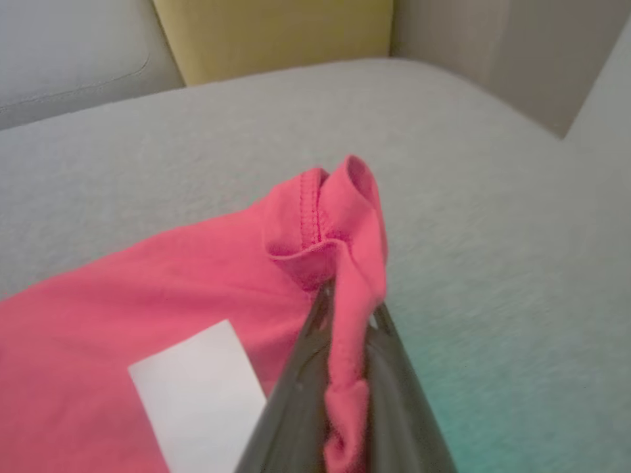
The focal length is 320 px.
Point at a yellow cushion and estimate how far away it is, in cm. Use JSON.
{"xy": [236, 38], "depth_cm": 39.6}
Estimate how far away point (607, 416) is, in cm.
13.4
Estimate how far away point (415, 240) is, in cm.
18.4
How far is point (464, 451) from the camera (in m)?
0.124
